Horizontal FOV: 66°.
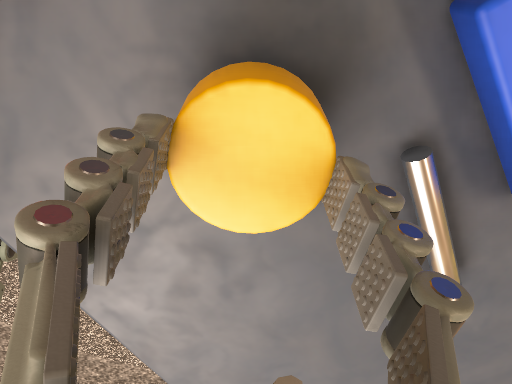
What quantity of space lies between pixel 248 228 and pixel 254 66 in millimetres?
69

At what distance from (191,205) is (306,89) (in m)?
0.069

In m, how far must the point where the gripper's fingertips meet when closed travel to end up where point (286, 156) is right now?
0.020

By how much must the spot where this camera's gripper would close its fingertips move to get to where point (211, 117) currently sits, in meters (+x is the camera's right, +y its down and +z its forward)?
(-0.015, -0.024, 0.001)

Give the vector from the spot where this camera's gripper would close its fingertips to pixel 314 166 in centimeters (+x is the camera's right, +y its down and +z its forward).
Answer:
(2.6, -0.6, 1.2)

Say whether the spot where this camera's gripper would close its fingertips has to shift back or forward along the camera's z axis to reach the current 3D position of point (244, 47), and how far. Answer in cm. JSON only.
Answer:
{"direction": "forward", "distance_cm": 3.9}

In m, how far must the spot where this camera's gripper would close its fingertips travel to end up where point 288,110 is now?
0.030

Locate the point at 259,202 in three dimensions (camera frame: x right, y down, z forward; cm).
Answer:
(0.2, 0.4, 17.0)

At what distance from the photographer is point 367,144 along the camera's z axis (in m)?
0.214

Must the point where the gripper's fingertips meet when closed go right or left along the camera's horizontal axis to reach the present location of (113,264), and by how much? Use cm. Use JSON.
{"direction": "left", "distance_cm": 3.5}

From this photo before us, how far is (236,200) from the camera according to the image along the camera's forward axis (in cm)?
16.9

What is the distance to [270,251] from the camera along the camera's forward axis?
25.0cm

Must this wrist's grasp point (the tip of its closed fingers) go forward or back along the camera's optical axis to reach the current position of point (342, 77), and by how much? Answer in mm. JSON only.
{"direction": "forward", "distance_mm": 46}

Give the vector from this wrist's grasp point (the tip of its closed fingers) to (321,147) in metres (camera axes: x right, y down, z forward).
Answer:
(0.028, -0.013, 0.008)

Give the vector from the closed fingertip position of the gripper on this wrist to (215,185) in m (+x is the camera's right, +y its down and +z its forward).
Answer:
(-0.015, 0.002, 0.016)

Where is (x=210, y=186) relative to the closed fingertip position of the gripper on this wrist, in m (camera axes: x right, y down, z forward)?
(-0.017, 0.002, 0.016)

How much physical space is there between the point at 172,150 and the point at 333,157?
2.54 inches

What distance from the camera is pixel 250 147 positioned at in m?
0.157

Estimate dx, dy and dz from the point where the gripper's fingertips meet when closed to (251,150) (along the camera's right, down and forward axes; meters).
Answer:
(0.000, -0.012, 0.008)

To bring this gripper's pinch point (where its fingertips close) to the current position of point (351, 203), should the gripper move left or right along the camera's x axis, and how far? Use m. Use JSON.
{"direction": "right", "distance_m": 0.035}
